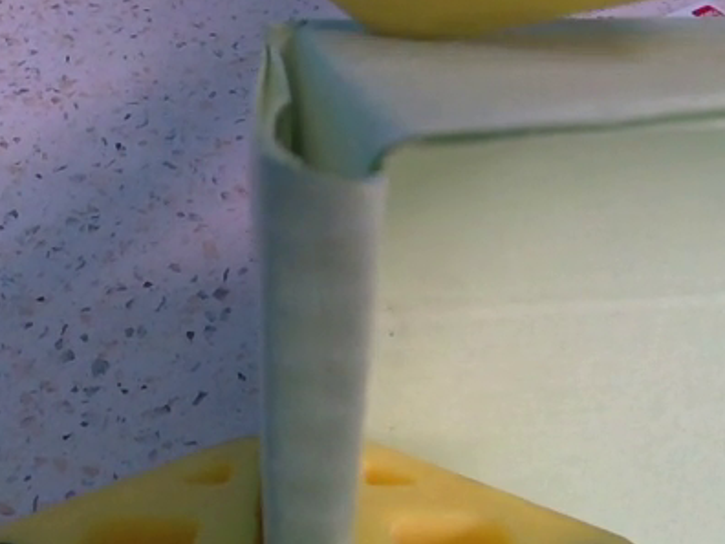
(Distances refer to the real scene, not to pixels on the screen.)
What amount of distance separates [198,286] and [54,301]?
30mm

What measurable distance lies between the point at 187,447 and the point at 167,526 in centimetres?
6.4

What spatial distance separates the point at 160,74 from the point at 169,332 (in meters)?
0.081

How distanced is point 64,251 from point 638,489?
119 mm

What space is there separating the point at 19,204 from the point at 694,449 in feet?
0.463

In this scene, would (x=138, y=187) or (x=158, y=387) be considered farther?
(x=138, y=187)

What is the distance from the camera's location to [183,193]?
0.166 meters

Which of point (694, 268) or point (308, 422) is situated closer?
point (308, 422)

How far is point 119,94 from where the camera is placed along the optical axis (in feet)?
0.596

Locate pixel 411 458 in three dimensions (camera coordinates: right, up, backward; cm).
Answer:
(0.5, -2.1, -8.5)

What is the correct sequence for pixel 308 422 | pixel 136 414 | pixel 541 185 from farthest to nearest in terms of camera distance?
1. pixel 136 414
2. pixel 541 185
3. pixel 308 422

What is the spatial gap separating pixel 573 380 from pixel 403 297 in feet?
0.082

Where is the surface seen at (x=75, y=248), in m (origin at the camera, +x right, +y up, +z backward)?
(-0.064, 0.005, -0.153)

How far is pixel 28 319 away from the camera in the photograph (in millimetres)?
142

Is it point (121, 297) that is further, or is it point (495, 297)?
point (121, 297)

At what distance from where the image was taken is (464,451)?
93mm

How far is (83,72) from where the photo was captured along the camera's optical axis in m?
0.184

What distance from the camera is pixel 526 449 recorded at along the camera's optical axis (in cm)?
9.5

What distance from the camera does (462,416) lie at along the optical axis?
91 mm

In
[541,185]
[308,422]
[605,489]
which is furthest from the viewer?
[605,489]

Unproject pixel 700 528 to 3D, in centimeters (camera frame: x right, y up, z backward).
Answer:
(4.6, -3.5, -10.6)

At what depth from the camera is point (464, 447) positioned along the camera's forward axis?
0.093m

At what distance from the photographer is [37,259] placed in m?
0.150
